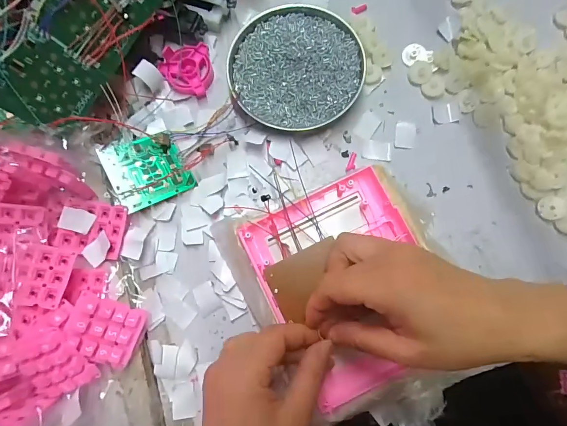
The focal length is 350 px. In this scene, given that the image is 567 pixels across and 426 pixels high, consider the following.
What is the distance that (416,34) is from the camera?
1.241 feet

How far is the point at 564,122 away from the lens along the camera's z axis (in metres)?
0.336

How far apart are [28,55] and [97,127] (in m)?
0.073

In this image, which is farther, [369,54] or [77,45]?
[369,54]

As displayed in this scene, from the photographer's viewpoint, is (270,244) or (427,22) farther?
(427,22)

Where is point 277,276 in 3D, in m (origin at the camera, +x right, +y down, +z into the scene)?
(-0.005, 0.055, 0.304)

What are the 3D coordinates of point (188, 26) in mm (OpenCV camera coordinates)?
(-97, -191, 363)

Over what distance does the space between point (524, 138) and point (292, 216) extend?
0.247 m

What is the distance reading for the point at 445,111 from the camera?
0.357 meters

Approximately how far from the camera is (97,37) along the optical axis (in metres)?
0.314

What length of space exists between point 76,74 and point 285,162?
0.668ft

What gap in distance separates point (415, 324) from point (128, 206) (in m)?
0.270

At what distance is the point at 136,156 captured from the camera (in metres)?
0.352

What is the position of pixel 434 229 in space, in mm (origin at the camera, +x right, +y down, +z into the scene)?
(146, 16, 341)

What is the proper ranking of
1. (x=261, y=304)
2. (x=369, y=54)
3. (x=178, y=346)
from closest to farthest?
1. (x=261, y=304)
2. (x=178, y=346)
3. (x=369, y=54)

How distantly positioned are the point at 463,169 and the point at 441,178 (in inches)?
0.97

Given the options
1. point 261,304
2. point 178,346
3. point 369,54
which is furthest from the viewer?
point 369,54

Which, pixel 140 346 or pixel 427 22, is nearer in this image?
pixel 140 346

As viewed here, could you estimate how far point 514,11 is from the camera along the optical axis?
36.8 cm

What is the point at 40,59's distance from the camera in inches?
11.62

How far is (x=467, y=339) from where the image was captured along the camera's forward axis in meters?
0.203

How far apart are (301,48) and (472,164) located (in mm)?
207

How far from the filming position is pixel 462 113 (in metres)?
0.355
